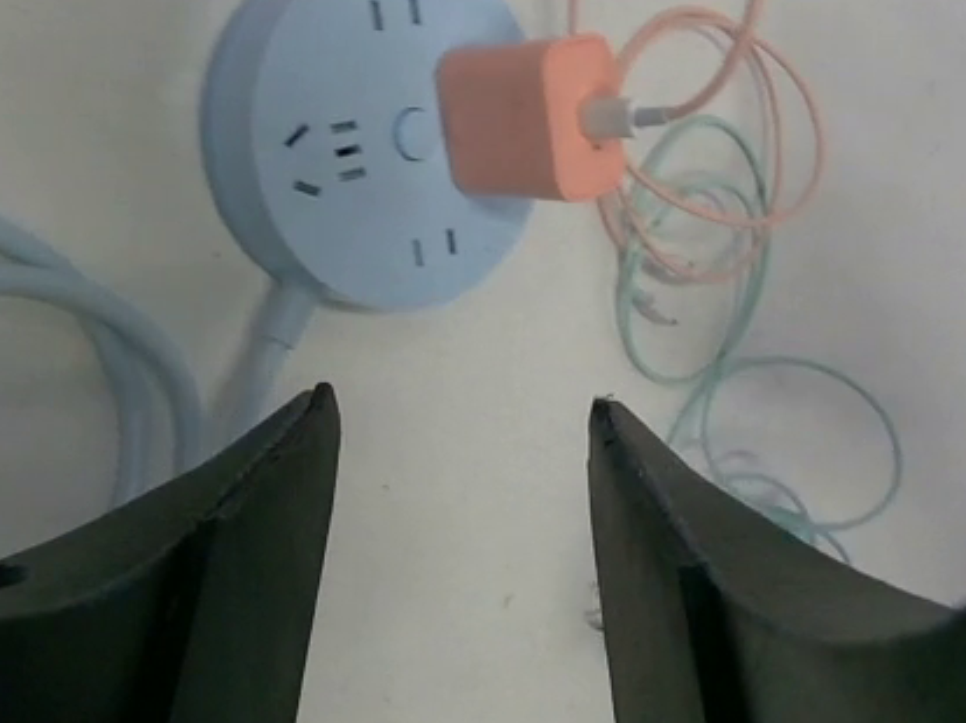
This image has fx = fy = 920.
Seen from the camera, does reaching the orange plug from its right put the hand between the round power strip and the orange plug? No
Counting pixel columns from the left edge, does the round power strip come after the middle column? No
